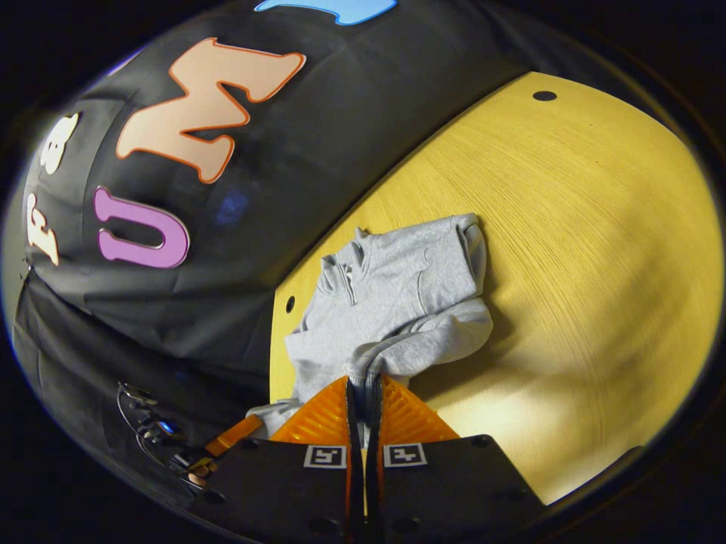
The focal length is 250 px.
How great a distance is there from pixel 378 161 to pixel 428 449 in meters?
0.528

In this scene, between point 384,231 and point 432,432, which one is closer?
point 432,432

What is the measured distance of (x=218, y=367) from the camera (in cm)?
77.8

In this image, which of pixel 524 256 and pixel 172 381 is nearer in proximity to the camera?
pixel 524 256

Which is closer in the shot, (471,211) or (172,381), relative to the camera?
(471,211)

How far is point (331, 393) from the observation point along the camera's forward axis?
113mm

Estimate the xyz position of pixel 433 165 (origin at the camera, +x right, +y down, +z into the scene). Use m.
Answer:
(0.147, -0.252, 0.449)

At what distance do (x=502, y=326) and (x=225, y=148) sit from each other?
0.565m

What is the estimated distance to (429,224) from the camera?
36.6cm

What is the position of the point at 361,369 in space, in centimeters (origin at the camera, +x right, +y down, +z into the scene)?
(-0.1, 6.6, 13.4)

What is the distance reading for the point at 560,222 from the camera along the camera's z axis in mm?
219

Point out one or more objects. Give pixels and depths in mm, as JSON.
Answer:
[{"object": "sweatshirt", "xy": [401, 301], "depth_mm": 283}]

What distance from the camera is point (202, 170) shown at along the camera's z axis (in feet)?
1.261

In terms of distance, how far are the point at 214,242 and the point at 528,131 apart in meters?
0.742

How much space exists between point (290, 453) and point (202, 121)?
54.6cm

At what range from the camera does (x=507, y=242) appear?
0.273 m

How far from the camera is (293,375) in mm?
520

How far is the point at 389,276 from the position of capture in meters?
0.399
